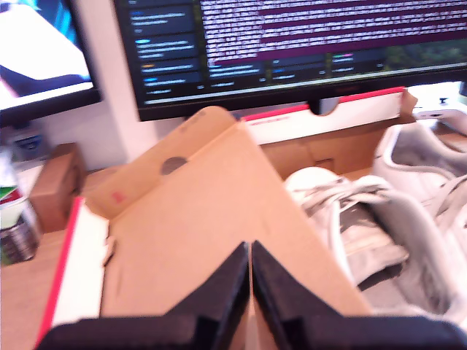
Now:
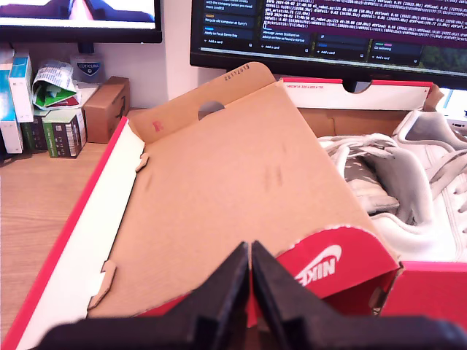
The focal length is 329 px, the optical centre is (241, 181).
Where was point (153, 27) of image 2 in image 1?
[90, 86]
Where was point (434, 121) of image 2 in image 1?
[416, 133]
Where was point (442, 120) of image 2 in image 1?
[424, 131]
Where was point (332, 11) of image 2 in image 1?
[282, 32]
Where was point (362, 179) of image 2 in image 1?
[358, 224]
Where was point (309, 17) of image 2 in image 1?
[258, 45]
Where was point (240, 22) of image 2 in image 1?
[183, 66]
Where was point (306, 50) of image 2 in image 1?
[263, 79]
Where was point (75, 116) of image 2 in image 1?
[21, 213]
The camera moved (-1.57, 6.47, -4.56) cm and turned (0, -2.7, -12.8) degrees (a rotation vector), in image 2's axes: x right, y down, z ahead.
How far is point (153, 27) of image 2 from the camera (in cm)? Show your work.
Same point in image 1: (90, 86)
Lens distortion: small
With the camera's turn undone = (90, 86) rotated by (0, 2.7, 12.8) degrees = (132, 59)
Shift in y = 59 - 27 = 32 px
Pixels from centre = 59 - 181 = -122 px
Depth = (focal length * move down - pixels from centre * move ahead) / shift = (329 * 6.47 - (-122) * (-4.56)) / 32 = (2128.63 - 556.32) / 32 = 1572.31 / 32 = 49.1 cm
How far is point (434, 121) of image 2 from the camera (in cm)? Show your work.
Same point in image 1: (416, 133)
Lens distortion: small
With the camera's turn undone = (416, 133) rotated by (0, 2.7, 12.8) degrees = (443, 174)
Shift in y = 174 - 121 = 53 px
Pixels from centre = 174 - 181 = -7 px
Depth = (focal length * move down - pixels from centre * move ahead) / shift = (329 * 6.47 - (-7) * (-4.56)) / 53 = (2128.63 - 31.92) / 53 = 2096.71 / 53 = 39.6 cm
